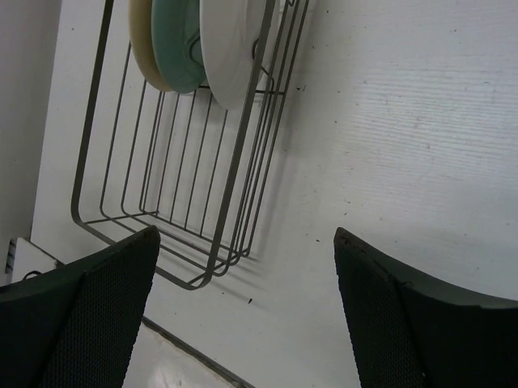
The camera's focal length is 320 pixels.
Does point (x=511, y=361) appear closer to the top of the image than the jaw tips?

no

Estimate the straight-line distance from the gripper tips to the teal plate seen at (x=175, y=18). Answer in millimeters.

267 mm

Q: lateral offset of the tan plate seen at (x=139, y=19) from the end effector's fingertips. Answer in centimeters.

left 11.7 cm

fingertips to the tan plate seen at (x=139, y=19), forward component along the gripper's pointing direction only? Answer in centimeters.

26.0 cm

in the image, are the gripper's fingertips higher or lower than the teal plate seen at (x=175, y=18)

lower

